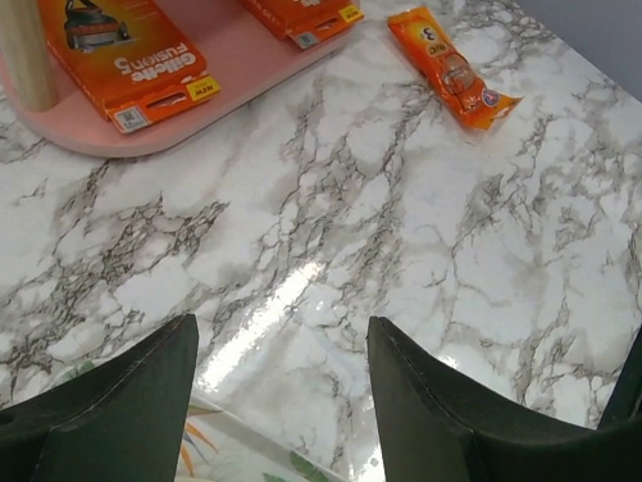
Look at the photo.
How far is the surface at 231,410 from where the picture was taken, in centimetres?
36.0 cm
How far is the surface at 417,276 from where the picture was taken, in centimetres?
46.5 cm
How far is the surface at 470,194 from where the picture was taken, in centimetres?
53.3 cm
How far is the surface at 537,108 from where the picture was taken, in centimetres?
63.5 cm
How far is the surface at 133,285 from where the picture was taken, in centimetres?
38.1 cm
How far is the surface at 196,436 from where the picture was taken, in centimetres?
34.0 cm
